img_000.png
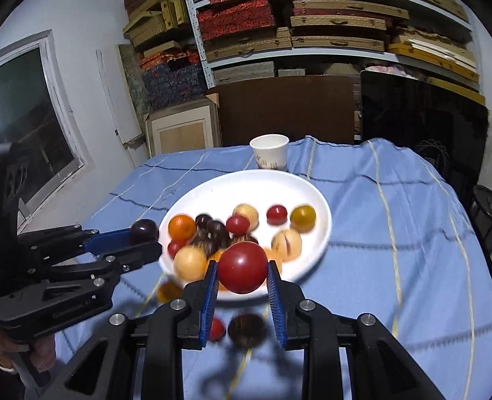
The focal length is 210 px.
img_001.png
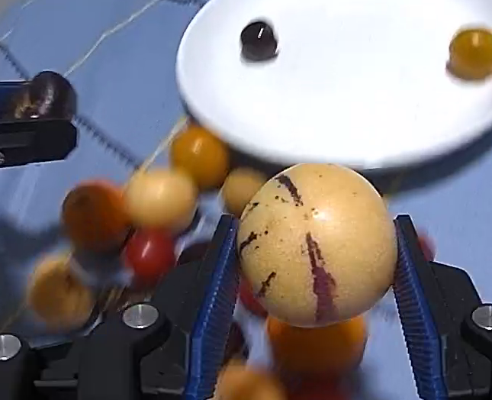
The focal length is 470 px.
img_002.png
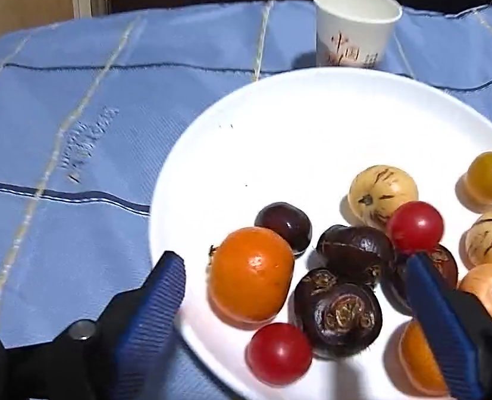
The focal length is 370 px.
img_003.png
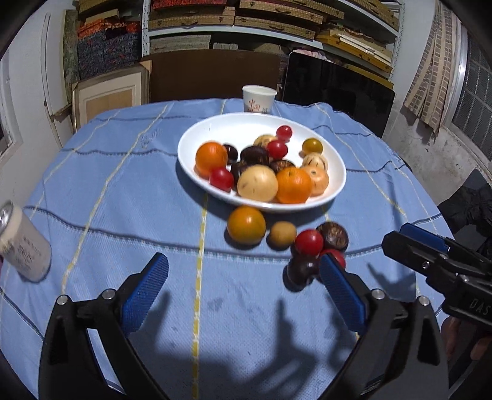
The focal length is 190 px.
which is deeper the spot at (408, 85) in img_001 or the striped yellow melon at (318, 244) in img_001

The spot at (408, 85) in img_001

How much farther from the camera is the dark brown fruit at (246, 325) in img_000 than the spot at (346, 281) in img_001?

7.3 centimetres

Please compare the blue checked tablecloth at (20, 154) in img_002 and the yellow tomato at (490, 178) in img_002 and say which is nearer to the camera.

The yellow tomato

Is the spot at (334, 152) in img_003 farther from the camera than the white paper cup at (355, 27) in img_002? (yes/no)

Yes

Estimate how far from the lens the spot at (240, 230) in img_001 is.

11.3 centimetres

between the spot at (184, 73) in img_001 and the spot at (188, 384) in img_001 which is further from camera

The spot at (184, 73) in img_001

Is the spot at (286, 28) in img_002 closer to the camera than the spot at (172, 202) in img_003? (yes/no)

No

